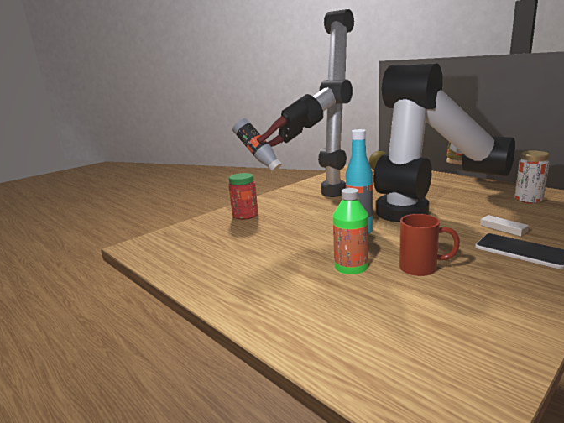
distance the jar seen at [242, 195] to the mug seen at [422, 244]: 488 mm
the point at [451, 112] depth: 945 mm
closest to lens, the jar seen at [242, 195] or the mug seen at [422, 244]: the mug
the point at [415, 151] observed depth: 933 mm
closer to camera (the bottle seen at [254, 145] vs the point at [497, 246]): the point at [497, 246]
